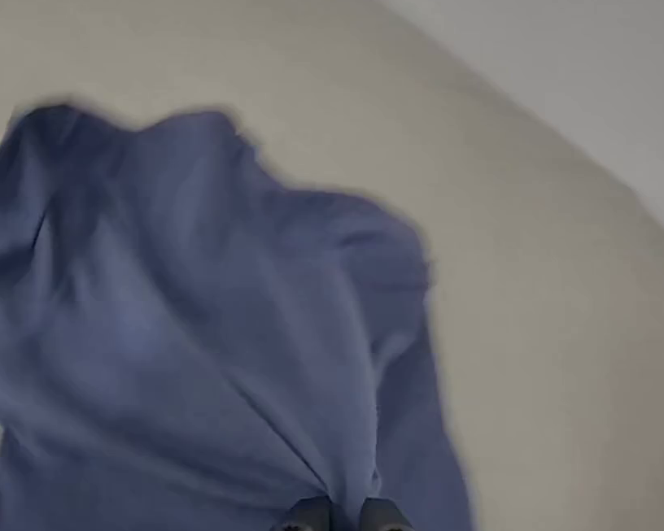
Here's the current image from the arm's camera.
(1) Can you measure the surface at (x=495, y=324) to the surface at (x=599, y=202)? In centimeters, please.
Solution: Estimated: 53.1 cm.
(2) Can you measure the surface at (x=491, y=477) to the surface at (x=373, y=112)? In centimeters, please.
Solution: Estimated: 36.6 cm.
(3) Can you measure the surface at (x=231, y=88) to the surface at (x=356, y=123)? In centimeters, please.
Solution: Estimated: 12.5 cm.
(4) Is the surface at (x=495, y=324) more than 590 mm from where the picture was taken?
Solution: Nope
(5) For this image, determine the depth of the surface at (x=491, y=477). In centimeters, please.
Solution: 25.3 cm or so.
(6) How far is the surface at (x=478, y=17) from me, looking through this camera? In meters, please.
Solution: Its depth is about 0.901 m.
